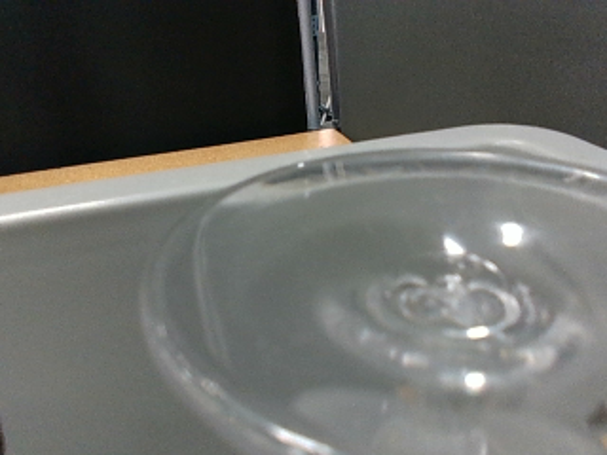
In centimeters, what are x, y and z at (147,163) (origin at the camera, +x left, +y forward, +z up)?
(18.9, 66.1, 7.1)

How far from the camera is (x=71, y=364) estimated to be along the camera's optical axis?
142 millimetres

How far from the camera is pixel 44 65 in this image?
2.224ft

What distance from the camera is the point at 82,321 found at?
0.457 feet

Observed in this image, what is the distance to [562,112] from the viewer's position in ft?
1.144

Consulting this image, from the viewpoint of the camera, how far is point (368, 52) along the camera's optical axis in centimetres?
60.1

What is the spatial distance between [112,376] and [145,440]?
0.022 m

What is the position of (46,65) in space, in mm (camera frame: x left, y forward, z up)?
(310, 678, 187)

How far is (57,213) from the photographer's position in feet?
0.426

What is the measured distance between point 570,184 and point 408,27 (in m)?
0.408

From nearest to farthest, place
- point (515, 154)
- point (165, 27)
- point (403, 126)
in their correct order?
point (515, 154) → point (403, 126) → point (165, 27)

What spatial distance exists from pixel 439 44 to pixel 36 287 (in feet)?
1.337

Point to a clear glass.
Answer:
(380, 294)

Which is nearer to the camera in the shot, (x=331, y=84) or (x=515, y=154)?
(x=515, y=154)

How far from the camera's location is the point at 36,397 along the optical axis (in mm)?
143

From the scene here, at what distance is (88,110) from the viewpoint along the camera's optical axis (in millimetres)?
711

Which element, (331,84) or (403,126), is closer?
(403,126)

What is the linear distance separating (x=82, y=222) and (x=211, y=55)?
2.072 feet
